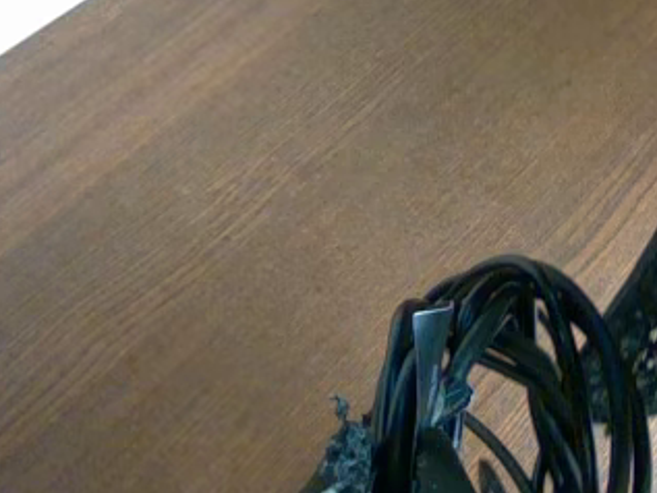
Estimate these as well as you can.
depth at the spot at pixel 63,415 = 37.4 centimetres
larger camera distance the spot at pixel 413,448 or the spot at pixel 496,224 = The spot at pixel 496,224
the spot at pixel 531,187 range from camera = 41.0 centimetres
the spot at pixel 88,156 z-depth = 45.8 centimetres
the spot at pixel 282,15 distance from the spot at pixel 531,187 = 23.2 centimetres
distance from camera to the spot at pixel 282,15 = 50.7 centimetres
